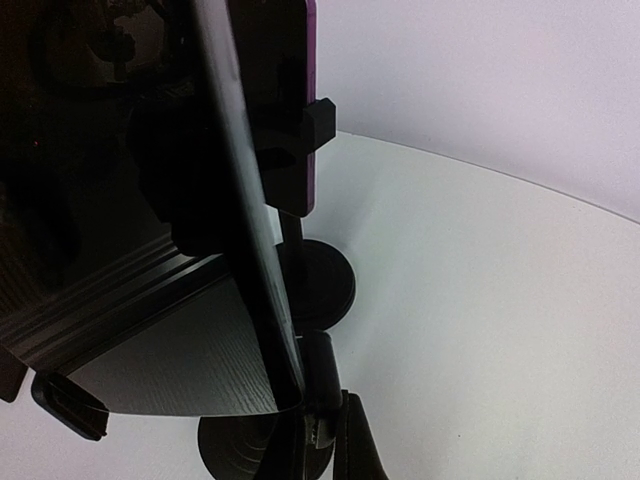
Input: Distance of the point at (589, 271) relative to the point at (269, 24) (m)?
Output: 0.435
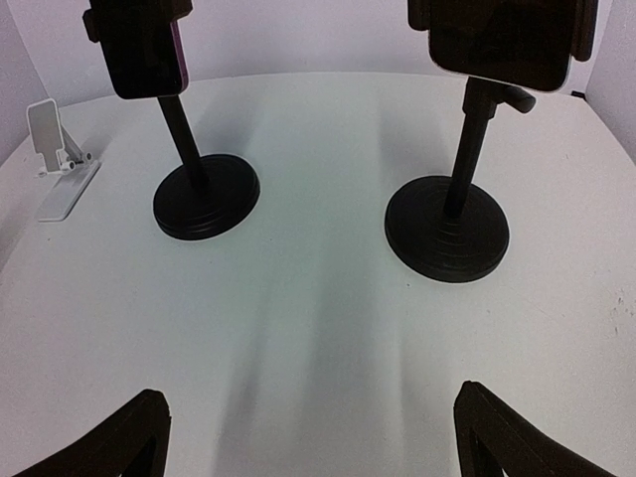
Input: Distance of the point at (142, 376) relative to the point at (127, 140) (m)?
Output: 0.361
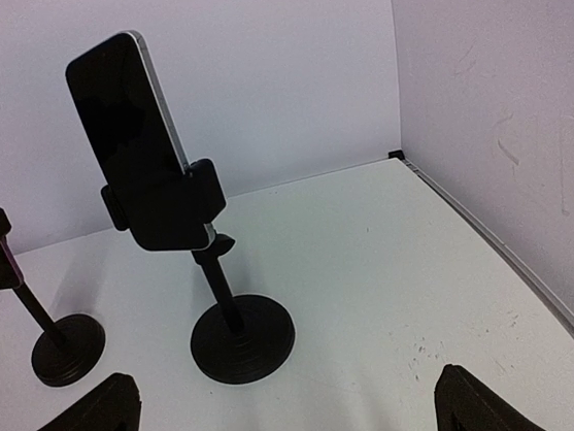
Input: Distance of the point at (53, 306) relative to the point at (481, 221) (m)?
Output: 0.662
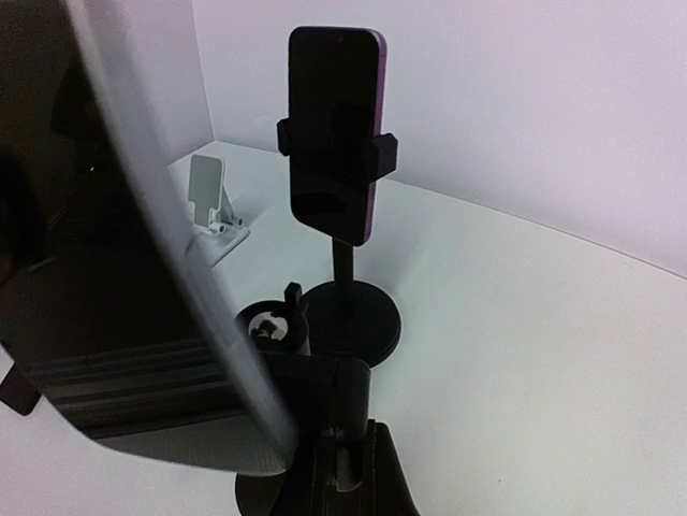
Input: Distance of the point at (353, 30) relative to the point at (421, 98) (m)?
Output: 0.382
